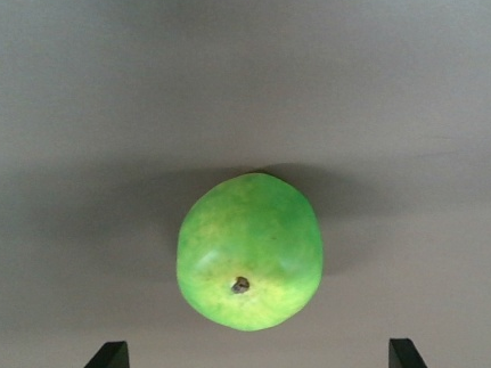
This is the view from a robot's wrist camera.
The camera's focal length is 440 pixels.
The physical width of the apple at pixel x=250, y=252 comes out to 3 inches.
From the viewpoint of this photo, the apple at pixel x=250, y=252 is 8 inches away.
